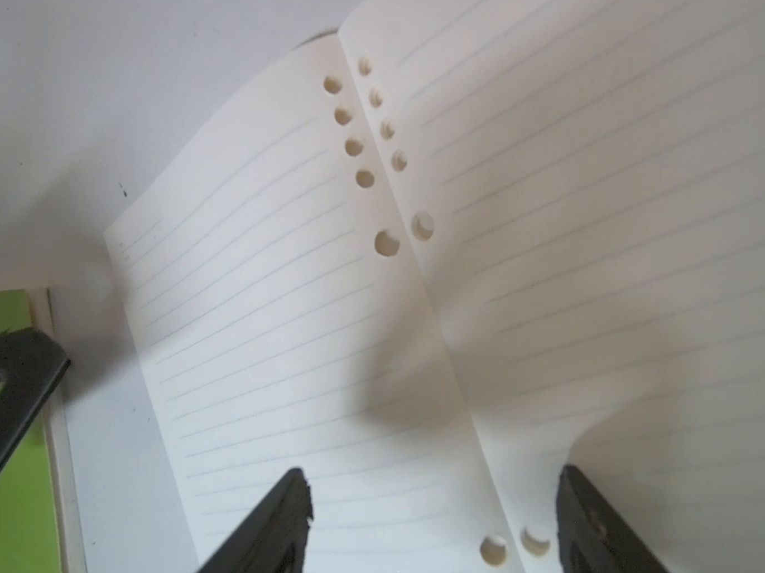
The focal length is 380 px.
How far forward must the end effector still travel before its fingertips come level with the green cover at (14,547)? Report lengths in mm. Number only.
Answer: 71
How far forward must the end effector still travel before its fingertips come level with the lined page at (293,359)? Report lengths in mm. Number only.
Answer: 45
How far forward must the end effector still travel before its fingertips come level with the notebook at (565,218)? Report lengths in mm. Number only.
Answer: 31
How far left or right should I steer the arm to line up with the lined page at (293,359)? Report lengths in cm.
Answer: 4.6 left
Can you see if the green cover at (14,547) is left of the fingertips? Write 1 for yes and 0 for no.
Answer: 1
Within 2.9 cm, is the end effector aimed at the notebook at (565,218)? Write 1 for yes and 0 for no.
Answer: 0
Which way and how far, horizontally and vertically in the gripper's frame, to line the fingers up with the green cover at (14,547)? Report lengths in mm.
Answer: 247 left, 149 down
